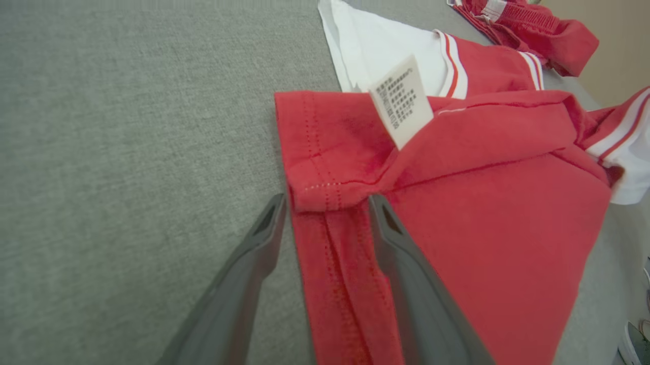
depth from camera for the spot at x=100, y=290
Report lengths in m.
Looks like 0.071 m.
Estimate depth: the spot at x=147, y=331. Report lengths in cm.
It's roughly 7.1 cm from the lens.
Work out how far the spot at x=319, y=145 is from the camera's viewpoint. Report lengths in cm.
About 11.4 cm from the camera.
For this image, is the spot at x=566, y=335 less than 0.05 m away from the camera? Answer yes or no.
no
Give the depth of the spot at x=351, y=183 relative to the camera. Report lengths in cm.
Maybe 10.4 cm.
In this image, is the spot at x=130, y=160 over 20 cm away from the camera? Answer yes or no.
no
